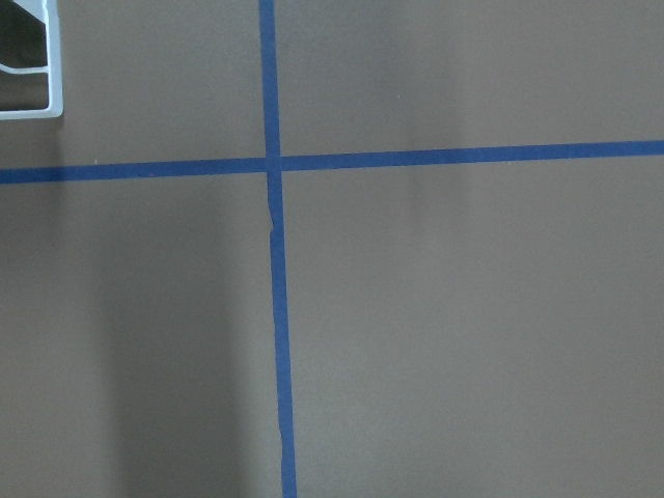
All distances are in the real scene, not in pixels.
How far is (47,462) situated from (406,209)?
0.979ft

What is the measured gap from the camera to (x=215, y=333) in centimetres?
32.5

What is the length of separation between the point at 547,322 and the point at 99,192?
31.6 centimetres

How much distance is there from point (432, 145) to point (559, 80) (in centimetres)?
9.8

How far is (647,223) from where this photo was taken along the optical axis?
332 millimetres

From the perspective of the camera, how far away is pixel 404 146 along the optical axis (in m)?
0.324

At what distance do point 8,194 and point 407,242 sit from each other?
267mm

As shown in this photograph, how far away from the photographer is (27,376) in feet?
1.054

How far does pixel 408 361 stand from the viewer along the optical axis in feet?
1.083

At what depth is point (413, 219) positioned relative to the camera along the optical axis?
32.6 cm

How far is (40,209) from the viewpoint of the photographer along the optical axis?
317 mm

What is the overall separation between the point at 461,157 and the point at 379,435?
19.9cm

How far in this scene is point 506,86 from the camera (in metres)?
0.325

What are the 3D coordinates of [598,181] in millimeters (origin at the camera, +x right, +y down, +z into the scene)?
(182, -46, 329)

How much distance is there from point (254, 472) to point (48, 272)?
0.637ft

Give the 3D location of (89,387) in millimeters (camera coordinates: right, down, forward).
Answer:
(-164, 95, 323)

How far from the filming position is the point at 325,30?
31.9cm

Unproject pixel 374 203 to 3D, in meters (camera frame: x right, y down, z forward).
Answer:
(0.028, -0.029, 0.325)
